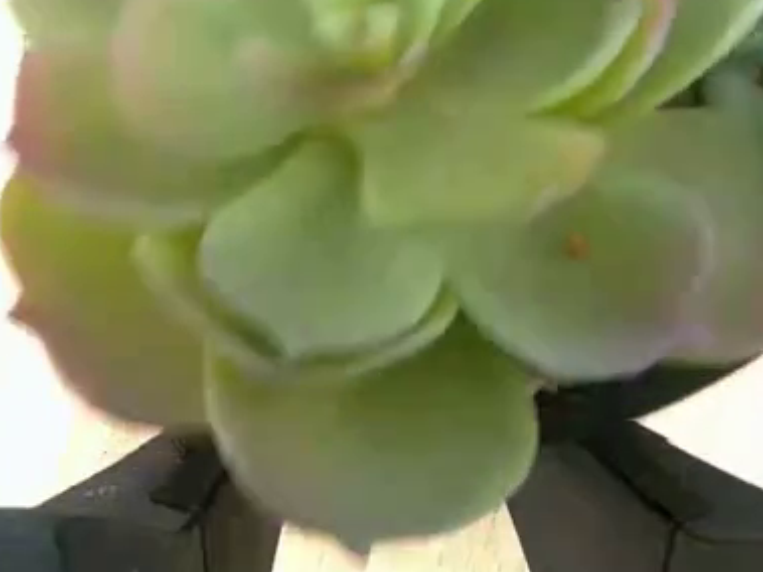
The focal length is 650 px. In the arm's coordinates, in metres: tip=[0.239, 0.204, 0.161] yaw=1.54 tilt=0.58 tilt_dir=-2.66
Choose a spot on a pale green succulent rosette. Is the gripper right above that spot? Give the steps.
Pale green succulent rosette: pixel (369, 214)
Going straight down, the gripper lands at: (489, 378)
Offset right in the image ≈ 0.008 m, after correcting for the viewing angle (in raw pixels, the point is left of the landing spot)
Offset up in the image ≈ 0.017 m
Image right, in the arm's axes = (cos(yaw), sin(yaw)) = (cos(1.54), sin(1.54)) = (0.031, 1.000)
Image up, in the arm's axes = (-sin(yaw), cos(yaw)) = (-1.000, 0.031)
Move = offset right · image right + offset up · image up = 0.008 · (0.031, 1.000) + 0.017 · (-1.000, 0.031) = (-0.017, 0.009) m
New position = tip + move = (0.239, 0.204) + (-0.017, 0.009) = (0.222, 0.213) m
Distance to move = √((-0.017)² + 0.009²) = 0.019 m
Lined up (within 0.02 m)? 0.019 < 0.02, so yes
